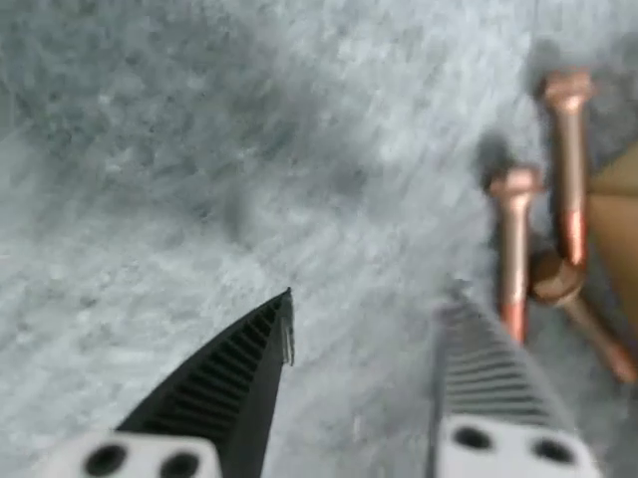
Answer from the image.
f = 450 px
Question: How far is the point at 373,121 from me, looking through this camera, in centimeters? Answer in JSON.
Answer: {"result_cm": 14.6}

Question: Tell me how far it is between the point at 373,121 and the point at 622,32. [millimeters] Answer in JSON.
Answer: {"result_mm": 103}

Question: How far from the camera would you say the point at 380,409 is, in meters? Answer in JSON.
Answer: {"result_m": 0.159}

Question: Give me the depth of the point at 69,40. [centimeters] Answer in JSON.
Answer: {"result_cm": 12.2}

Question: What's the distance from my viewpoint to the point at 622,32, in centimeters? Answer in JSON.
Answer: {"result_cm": 16.4}

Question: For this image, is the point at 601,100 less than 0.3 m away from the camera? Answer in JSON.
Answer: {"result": true}

